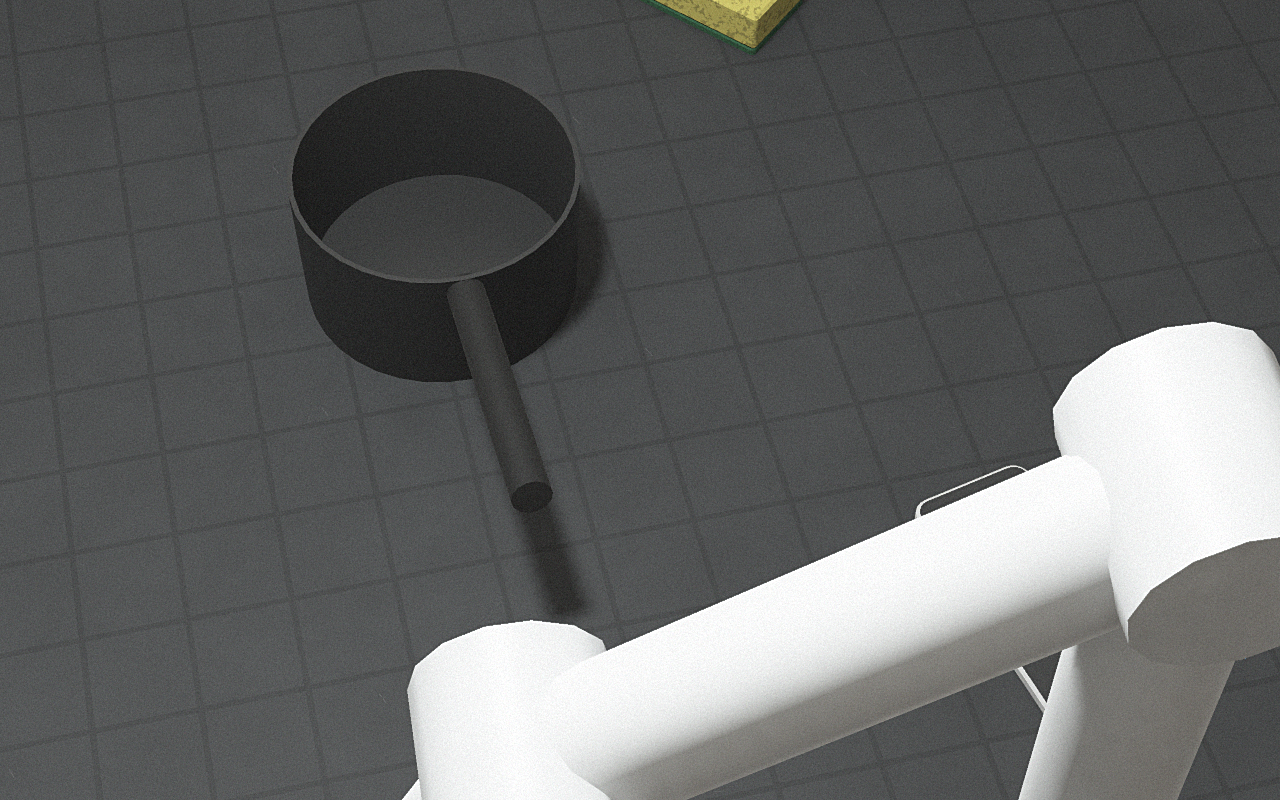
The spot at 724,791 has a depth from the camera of 1.2 metres.
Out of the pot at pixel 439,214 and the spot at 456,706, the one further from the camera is the pot at pixel 439,214.
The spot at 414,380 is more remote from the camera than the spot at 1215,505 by 0.8 metres.
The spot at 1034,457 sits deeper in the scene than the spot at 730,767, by 0.7 metres.
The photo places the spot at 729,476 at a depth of 1.3 metres.
